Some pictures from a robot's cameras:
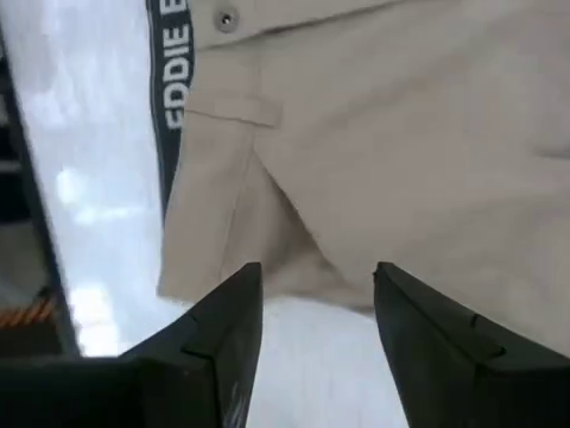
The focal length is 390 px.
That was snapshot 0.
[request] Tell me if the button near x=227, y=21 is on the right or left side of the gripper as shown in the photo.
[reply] left
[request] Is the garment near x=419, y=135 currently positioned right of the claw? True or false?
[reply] True
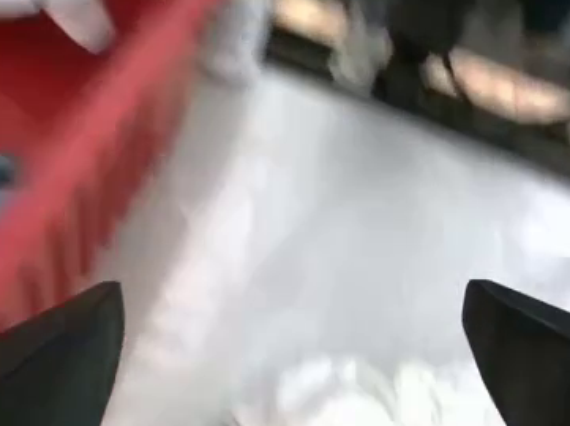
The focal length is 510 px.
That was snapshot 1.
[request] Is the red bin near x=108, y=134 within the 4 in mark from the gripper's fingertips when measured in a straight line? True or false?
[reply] False
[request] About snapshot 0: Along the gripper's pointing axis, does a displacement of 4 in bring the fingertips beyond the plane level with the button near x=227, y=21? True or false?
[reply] False
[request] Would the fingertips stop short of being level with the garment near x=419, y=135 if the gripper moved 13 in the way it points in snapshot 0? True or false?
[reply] False
